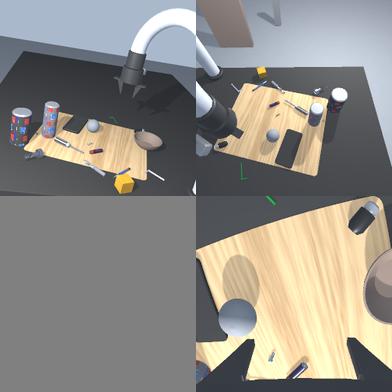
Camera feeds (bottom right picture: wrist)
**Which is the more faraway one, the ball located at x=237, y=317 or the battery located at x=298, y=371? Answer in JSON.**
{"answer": "battery"}

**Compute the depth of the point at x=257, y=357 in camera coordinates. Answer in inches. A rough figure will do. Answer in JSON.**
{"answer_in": 13}

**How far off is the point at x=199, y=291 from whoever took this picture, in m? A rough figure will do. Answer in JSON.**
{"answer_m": 0.28}

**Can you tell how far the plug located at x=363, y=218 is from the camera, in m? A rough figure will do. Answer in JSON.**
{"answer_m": 0.21}

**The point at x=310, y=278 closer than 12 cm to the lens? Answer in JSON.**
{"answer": false}

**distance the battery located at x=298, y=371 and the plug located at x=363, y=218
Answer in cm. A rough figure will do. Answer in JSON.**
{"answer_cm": 26}

